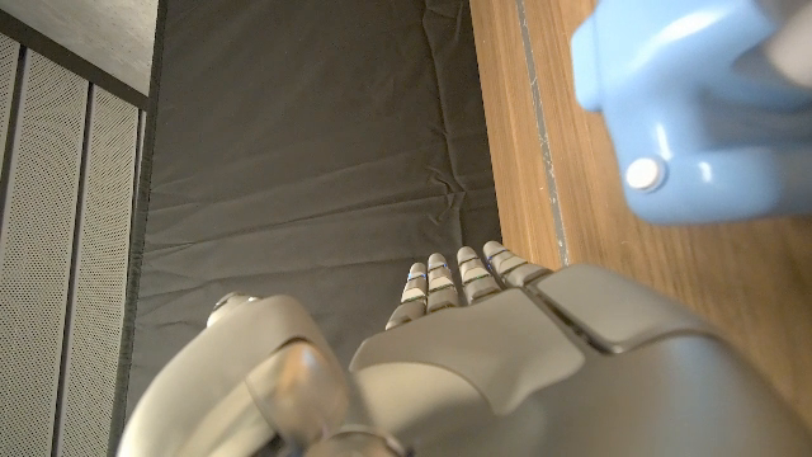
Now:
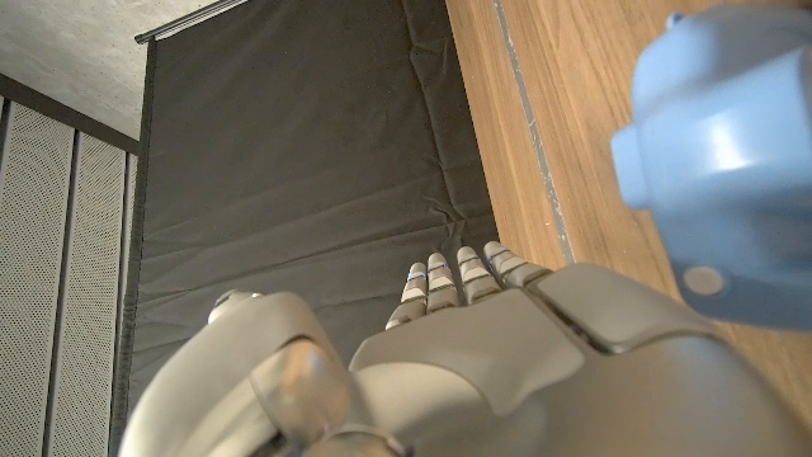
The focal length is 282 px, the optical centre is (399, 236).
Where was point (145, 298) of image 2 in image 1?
[151, 248]
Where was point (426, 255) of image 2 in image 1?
[424, 224]
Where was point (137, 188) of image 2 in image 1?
[146, 141]
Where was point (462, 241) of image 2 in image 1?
[460, 214]
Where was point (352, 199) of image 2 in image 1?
[354, 164]
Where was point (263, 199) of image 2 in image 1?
[267, 159]
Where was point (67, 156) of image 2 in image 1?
[82, 110]
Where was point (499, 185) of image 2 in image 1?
[501, 156]
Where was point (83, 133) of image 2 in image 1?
[96, 86]
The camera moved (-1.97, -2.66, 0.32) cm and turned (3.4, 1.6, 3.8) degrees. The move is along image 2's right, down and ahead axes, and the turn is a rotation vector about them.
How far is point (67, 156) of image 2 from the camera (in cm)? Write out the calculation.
Match in image 1: (82, 110)
Lens distortion: small, but non-square pixels can throw off triangulation
Depth ~ 117.0 cm
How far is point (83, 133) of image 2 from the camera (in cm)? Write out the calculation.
Match in image 1: (96, 86)
Lens distortion: small, but non-square pixels can throw off triangulation
Depth ~ 122.7 cm
